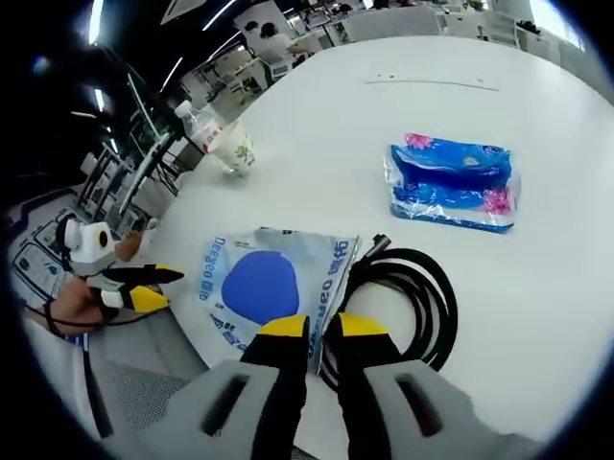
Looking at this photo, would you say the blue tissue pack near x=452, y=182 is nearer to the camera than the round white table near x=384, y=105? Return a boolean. true
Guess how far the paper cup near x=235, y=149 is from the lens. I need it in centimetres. about 29.0 centimetres
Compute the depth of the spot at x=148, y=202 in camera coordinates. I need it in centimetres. about 119.2 centimetres
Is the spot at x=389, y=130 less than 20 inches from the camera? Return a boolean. true
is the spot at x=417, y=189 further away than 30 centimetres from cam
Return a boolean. false
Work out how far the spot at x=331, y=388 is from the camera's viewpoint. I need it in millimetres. about 125 millimetres
